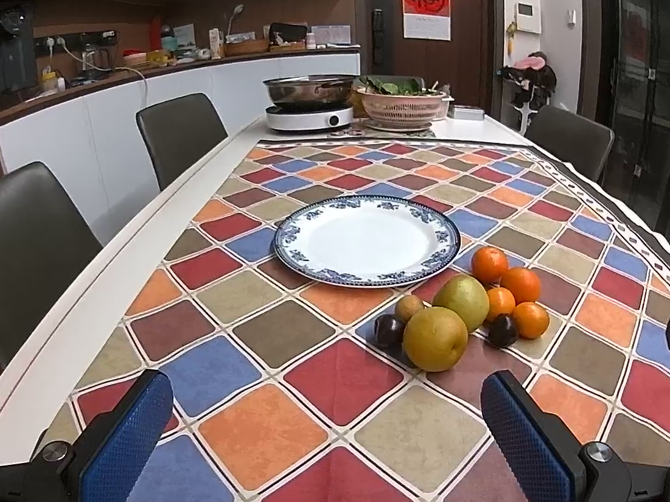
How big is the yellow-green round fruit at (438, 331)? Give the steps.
Physical span ≈ 4.8 cm
Endpoints: (420, 368), (449, 310)
Apparent span = sqrt((449 - 420)^2 + (368 - 310)^2) = 65 px
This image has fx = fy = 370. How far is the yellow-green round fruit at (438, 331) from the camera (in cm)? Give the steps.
Depth = focal length * physical span / apparent span = 370 * 4.8 / 65 = 27.3 cm
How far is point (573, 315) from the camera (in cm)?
31.4
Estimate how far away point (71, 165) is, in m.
0.928
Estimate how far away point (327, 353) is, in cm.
30.0
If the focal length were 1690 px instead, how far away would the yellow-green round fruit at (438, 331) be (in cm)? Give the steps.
Depth = focal length * physical span / apparent span = 1690 * 4.8 / 65 = 124.8 cm
